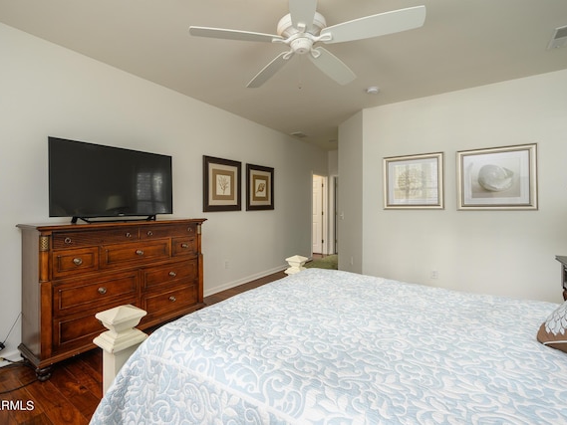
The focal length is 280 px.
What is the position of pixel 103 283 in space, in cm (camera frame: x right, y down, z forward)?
(-144, 56, 218)

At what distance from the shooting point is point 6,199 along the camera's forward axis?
207 centimetres

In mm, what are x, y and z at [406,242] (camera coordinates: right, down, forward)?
(1609, 395, 3767)

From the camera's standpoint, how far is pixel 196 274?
2.98 m

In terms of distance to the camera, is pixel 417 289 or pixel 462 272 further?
pixel 462 272

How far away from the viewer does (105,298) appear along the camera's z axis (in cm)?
219

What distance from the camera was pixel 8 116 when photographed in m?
2.08

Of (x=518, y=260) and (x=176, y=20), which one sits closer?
(x=176, y=20)

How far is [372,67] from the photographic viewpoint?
2800 millimetres

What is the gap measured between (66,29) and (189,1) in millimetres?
1093

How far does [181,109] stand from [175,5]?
160 centimetres

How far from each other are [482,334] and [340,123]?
13.0 feet

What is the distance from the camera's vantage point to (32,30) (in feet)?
6.96

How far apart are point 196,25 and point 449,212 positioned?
11.0 feet

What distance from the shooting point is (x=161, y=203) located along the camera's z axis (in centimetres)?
285

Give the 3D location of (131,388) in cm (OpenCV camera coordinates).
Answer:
(-57, 66, 103)

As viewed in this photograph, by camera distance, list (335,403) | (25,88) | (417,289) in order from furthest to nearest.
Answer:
(25,88) → (417,289) → (335,403)

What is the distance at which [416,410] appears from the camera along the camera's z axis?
72cm

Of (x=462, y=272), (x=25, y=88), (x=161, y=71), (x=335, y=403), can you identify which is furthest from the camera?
(x=462, y=272)

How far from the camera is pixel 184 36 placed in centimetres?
223

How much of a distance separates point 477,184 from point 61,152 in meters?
4.16

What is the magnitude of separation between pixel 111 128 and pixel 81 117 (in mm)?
262

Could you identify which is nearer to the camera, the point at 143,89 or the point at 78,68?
the point at 78,68
